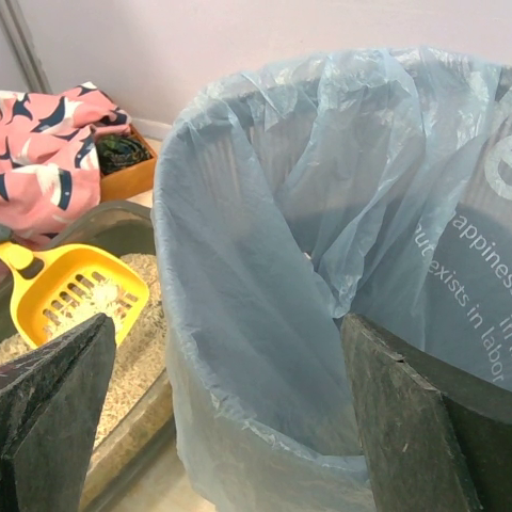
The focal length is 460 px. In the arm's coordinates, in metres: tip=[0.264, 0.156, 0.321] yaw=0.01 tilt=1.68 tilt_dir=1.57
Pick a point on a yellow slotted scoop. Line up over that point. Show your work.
Yellow slotted scoop: at (74, 282)
Going straight down, the gripper lands at: (238, 381)
Offset right in the image ≈ -0.168 m
Offset up in the image ≈ 0.204 m
Image right, in the arm's axes = (cos(yaw), sin(yaw)) = (cos(0.01), sin(0.01)) = (1.000, 0.010)
Image up, in the arm's axes = (-sin(yaw), cos(yaw)) = (-0.010, 1.000)
Move = offset right * image right + offset up * image up = -0.168 * (1.000, 0.010) + 0.204 * (-0.010, 1.000) = (-0.170, 0.202) m
Target = tip + move = (0.264, 0.156) + (-0.170, 0.202) = (0.094, 0.358) m
Length of the move = sqrt((-0.170)^2 + 0.202^2) = 0.264 m
Lined up to begin with (within 0.02 m)? 0.264 >= 0.02, so no
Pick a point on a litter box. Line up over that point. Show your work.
Litter box: at (114, 228)
Going straight down, the gripper lands at: (238, 381)
Offset right in the image ≈ -0.170 m
Offset up in the image ≈ 0.341 m
Image right, in the arm's axes = (cos(yaw), sin(yaw)) = (cos(0.01), sin(0.01)) = (1.000, 0.010)
Image up, in the arm's axes = (-sin(yaw), cos(yaw)) = (-0.010, 1.000)
Move = offset right * image right + offset up * image up = -0.170 * (1.000, 0.010) + 0.341 * (-0.010, 1.000) = (-0.173, 0.339) m
Target = tip + move = (0.264, 0.156) + (-0.173, 0.339) = (0.091, 0.495) m
Length of the move = sqrt((-0.173)^2 + 0.339^2) = 0.381 m
Lined up to begin with (within 0.02 m)? 0.381 >= 0.02, so no
